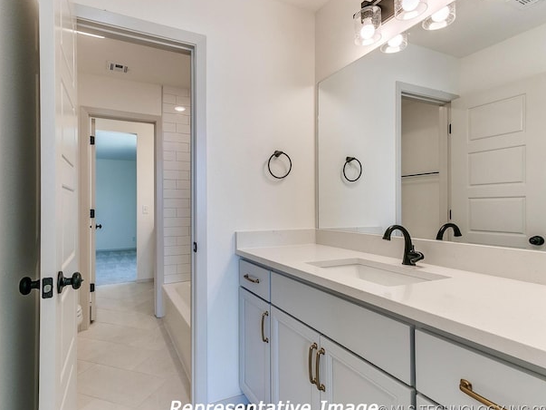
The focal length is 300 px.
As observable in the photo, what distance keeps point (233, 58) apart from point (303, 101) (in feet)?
1.76

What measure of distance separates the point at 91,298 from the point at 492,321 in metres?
3.29

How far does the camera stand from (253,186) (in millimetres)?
1874

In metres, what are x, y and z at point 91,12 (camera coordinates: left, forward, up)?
(0.88, 1.47, 0.93)

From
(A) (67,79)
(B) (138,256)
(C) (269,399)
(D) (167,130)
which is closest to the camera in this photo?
(A) (67,79)

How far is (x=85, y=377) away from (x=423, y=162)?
2.50 meters

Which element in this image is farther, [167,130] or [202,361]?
[167,130]

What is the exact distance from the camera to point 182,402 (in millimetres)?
1808

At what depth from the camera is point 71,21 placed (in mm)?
1243

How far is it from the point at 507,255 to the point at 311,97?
148 cm

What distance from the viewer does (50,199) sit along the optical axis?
0.83 m

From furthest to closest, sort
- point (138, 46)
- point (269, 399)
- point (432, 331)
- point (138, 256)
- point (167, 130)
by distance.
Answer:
point (138, 256) → point (167, 130) → point (138, 46) → point (269, 399) → point (432, 331)

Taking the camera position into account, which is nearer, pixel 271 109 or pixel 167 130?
pixel 271 109

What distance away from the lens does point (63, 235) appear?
1.04 m

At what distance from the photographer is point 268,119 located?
1.92 m

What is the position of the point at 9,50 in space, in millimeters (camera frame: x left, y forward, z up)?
(780, 896, 457)

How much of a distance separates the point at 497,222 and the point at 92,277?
321 centimetres

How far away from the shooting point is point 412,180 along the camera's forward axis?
4.86 ft

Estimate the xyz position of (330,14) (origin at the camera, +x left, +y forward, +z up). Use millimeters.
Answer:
(-367, 1948, 1219)

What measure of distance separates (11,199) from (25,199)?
0.49 ft

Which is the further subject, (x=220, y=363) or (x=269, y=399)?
(x=220, y=363)

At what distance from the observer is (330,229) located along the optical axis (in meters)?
1.97

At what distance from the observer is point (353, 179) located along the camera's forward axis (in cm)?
191
